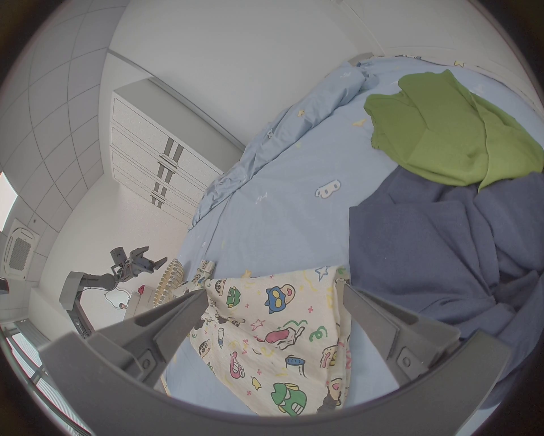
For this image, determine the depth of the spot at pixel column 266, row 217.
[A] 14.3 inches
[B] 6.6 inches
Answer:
A
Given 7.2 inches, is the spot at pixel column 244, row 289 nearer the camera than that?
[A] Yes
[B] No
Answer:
B
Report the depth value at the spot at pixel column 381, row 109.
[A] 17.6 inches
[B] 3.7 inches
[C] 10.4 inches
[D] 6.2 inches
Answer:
D
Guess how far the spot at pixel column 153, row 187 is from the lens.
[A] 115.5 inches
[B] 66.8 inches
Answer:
B
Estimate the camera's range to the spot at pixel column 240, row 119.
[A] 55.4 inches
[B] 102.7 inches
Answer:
A
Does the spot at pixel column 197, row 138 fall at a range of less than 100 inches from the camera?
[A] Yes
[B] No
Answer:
A
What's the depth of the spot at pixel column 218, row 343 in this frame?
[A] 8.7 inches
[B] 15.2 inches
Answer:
A
